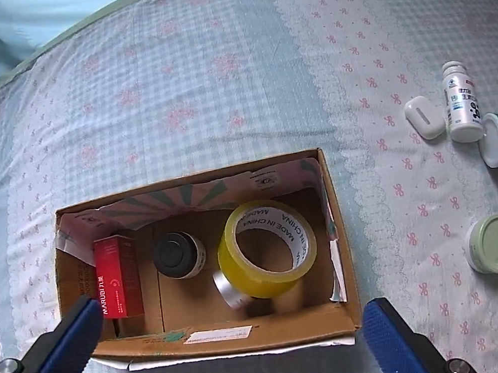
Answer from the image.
Question: Would the yellow tape roll fit inside a box that only just holds the small white case seen at (426, 116)?
Answer: no

Question: For a close-range photo scan at the same distance, which of the small white case seen at (426, 116) or the yellow tape roll would take fewer shots to cover completely?
Answer: the small white case

